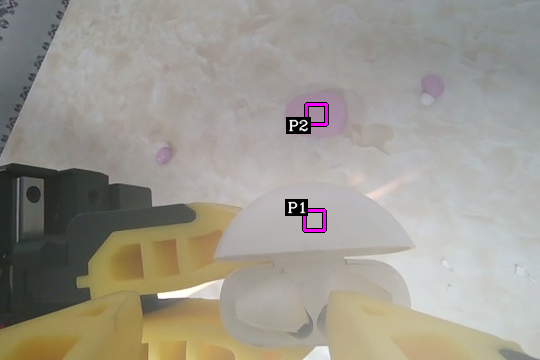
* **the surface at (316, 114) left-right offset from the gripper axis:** right: 8.2 cm
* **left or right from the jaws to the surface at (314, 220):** right
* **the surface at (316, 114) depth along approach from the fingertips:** 28.2 cm
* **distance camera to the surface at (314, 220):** 8.5 cm
